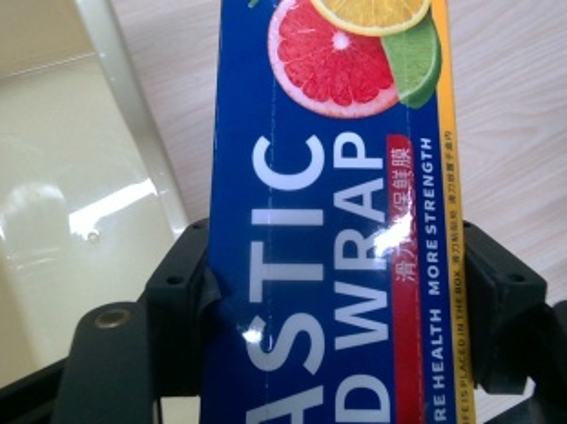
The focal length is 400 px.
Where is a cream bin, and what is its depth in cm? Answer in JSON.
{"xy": [41, 171], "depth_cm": 30.9}
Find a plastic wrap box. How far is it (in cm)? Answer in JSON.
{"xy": [341, 226], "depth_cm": 8.2}
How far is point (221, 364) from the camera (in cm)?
7.8
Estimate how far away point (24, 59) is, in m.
0.300
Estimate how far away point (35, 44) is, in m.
0.292
